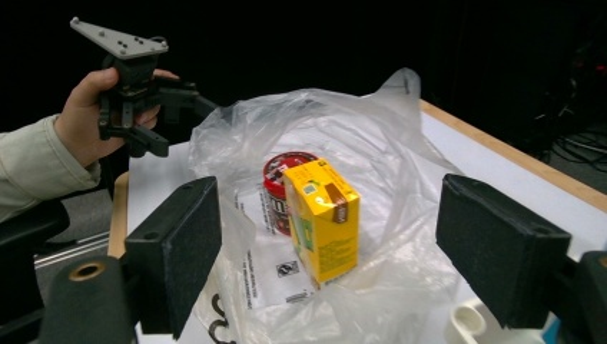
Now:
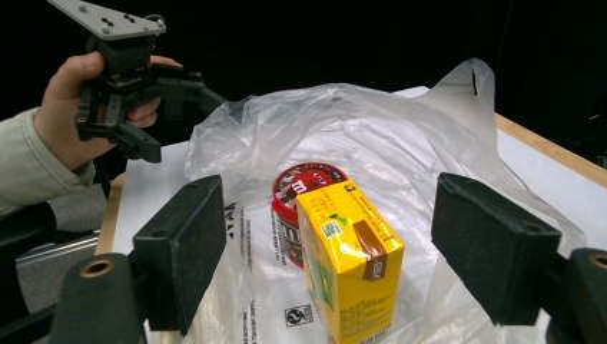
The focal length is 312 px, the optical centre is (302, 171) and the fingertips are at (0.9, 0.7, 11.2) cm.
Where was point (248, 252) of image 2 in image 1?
[243, 227]
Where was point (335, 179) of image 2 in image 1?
[311, 161]
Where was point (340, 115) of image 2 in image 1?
[312, 113]
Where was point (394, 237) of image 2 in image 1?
[352, 192]
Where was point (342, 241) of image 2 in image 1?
[317, 196]
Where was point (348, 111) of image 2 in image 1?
[318, 110]
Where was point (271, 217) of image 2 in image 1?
[260, 200]
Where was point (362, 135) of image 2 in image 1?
[331, 129]
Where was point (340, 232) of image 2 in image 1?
[315, 191]
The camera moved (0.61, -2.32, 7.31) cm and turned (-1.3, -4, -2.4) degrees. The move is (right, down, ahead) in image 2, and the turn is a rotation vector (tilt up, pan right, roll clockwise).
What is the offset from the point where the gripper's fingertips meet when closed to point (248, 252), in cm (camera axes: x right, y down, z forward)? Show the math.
Match in image 1: (243, 227)
Lens distortion: small
Without the rotation = (243, 227) rotated by (1.3, 4, 2.4) degrees = (263, 217)
Shift in y = 217 − 252 = -35 px
Pixels from centre = 217 − 171 = 46 px
Depth = (focal length × move down − pixels from centre × move ahead) / shift = (312 × (-2.32) − 46 × 7.31) / (-35) = (-723.84 − 336.26) / (-35) = -1060.1 / (-35) = 30.3 cm
Right of the camera = (x − centre x) × depth / focal length = (248 − 302) × 30.3 / 312 = -5.2 cm
Down from the camera = (y − centre y) × depth / focal length = (252 − 171) × 30.3 / 312 = 7.9 cm
Offset = (right, down, depth) − fingertips = (-5.2, 7.9, 30.3) − (0.9, 0.7, 11.2) = (-6.1, 7.2, 19.1) cm
Would the fingertips close on that exact spot? no
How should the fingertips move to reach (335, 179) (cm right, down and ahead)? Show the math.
Match in image 1: (311, 161)
Lens distortion: small
Without the rotation = (311, 161) rotated by (1.3, 4, 2.4) degrees = (333, 155)
Shift in y = 155 − 179 = -24 px
Pixels from centre = 155 − 171 = -16 px
Depth = (focal length × move down − pixels from centre × move ahead) / shift = (312 × (-2.32) − (-16) × 7.31) / (-24) = (-723.84 − (-116.96)) / (-24) = -606.88 / (-24) = 25.3 cm
Right of the camera = (x − centre x) × depth / focal length = (335 − 302) × 25.3 / 312 = 2.7 cm
Down from the camera = (y − centre y) × depth / focal length = (179 − 171) × 25.3 / 312 = 0.6 cm
Offset = (right, down, depth) − fingertips = (2.7, 0.6, 25.3) − (0.9, 0.7, 11.2) = (1.8, -0.1, 14.1) cm
Would the fingertips close on that exact spot? no
